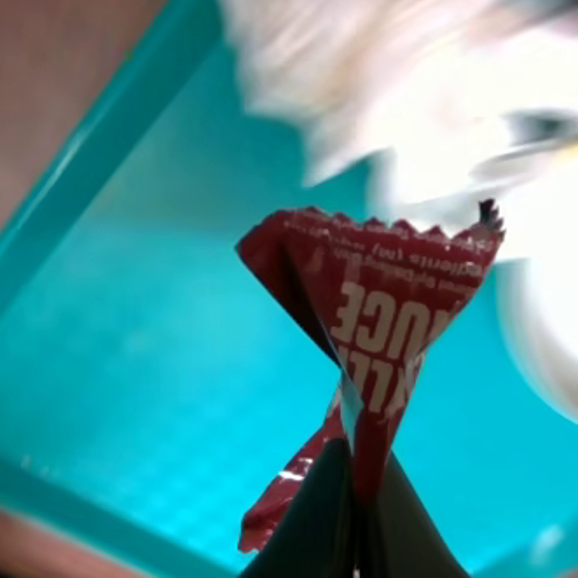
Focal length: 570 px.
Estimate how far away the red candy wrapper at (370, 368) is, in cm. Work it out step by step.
True size ≈ 3.7 cm
Edge pixels: (370, 221), (371, 499)
Size in the image = sqrt((371 - 370)^2 + (499 - 221)^2) = 278 px
Distance from the camera = focal length * true size / size in the image = 570 * 3.7 / 278 = 7.6 cm
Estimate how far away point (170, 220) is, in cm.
20.5
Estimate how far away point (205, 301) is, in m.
0.222
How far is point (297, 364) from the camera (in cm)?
23.7
